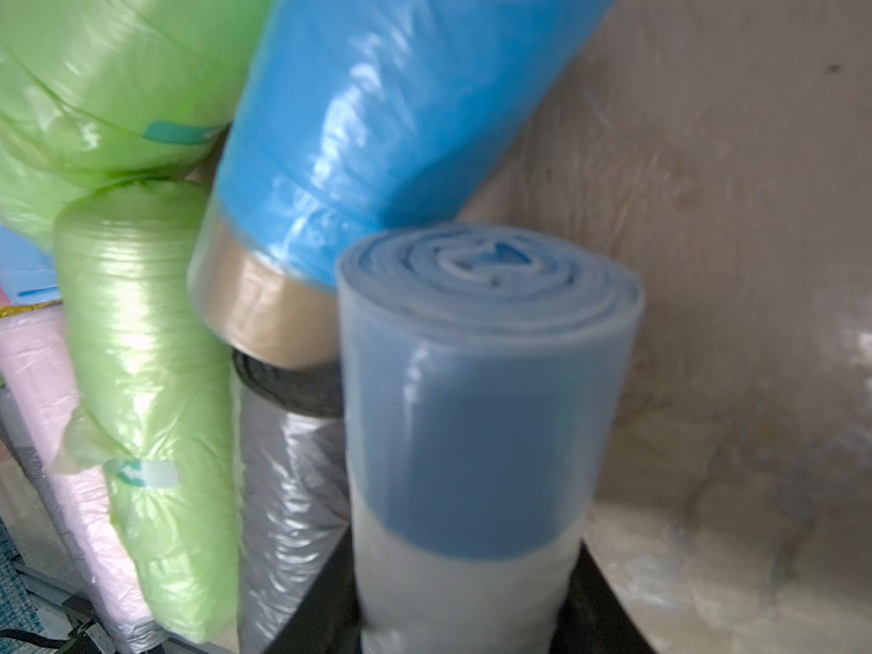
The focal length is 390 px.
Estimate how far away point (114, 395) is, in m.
0.114
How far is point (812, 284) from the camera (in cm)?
7.4
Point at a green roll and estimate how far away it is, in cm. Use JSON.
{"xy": [151, 426], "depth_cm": 11.5}
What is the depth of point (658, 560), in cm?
10.1
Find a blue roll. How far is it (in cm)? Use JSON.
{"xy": [416, 51], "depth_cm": 6.2}
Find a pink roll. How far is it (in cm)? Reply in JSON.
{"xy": [27, 338], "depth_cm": 15.1}
